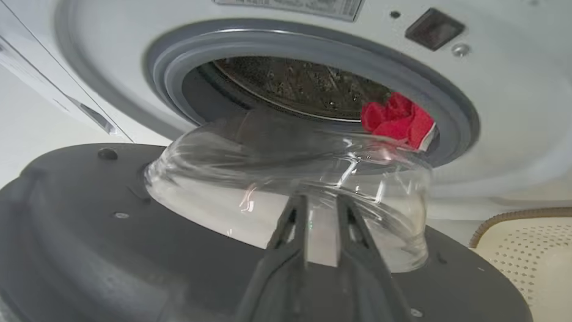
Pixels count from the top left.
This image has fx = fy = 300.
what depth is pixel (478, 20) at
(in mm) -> 138
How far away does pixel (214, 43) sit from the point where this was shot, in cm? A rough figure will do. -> 22
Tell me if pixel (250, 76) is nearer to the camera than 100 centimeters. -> yes
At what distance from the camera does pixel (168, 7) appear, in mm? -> 194
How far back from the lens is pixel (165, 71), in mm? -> 283
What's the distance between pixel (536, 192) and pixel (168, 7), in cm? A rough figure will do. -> 40
